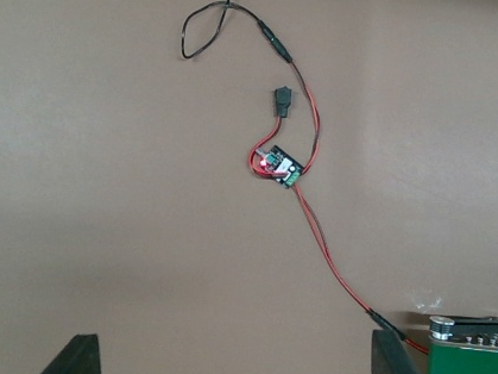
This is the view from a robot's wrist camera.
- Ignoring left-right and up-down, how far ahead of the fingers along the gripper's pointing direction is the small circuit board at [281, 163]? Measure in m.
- The small circuit board at [281, 163] is 0.430 metres ahead.
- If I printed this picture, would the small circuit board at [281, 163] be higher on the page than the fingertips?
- Yes.
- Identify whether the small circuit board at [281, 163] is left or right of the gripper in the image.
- Right, I think.
